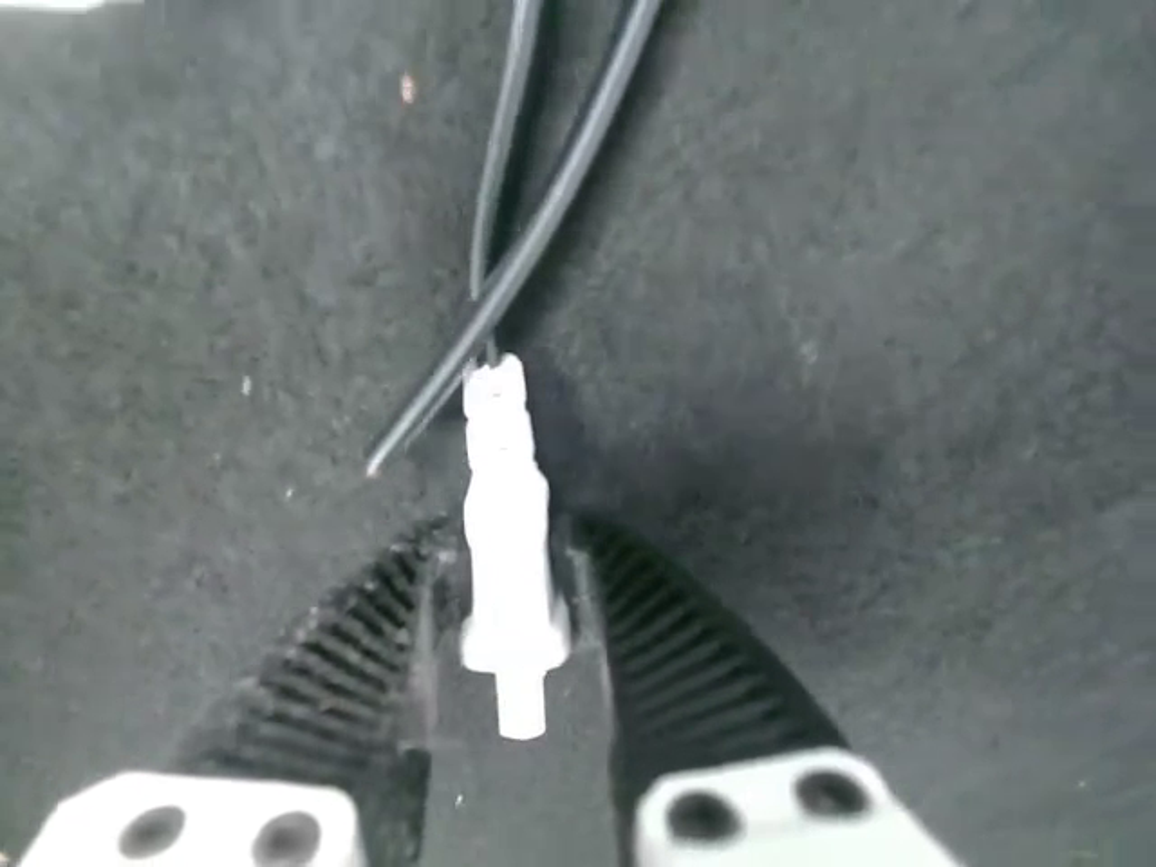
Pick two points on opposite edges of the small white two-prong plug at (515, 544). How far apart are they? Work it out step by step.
Real size ≈ 5.7 cm
Endpoints: (515, 356), (515, 739)
Size in the image = 739 − 356 = 383 px
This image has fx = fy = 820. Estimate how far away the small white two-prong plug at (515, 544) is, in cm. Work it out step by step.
Depth = focal length × real size / size in the image = 820 × 5.7 / 383 = 12.2 cm
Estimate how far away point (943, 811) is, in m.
0.155
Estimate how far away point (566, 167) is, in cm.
9.6
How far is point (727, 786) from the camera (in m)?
0.078
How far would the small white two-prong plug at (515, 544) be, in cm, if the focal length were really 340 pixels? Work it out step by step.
Depth = focal length × real size / size in the image = 340 × 5.7 / 383 = 5.1 cm
